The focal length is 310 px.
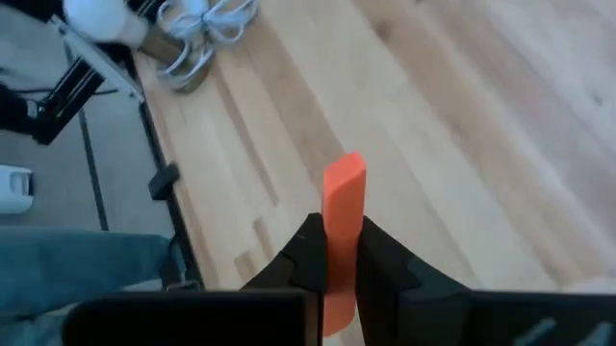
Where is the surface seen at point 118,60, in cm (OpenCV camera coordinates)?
(-29.5, -17.7, 48.2)

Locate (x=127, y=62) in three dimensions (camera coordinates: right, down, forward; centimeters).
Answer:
(-29.0, -17.8, 49.7)

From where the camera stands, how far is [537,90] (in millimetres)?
240

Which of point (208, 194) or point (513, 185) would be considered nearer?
point (513, 185)

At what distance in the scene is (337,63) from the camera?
1.073 feet

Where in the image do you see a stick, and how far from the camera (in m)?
(343, 196), 0.087 m

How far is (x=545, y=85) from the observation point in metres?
0.238

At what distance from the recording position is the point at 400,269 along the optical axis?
0.218ft

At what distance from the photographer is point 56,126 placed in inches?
22.60

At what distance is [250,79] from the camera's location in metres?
0.381

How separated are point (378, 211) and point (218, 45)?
0.999 ft

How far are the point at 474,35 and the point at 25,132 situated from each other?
718 millimetres

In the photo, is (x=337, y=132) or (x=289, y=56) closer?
(x=337, y=132)

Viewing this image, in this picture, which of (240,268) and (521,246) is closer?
(521,246)

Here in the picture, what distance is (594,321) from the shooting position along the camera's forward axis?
0.035 metres

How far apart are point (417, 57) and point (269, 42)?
179 mm

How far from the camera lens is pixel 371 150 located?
29.8 centimetres

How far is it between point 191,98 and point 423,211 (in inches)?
13.14
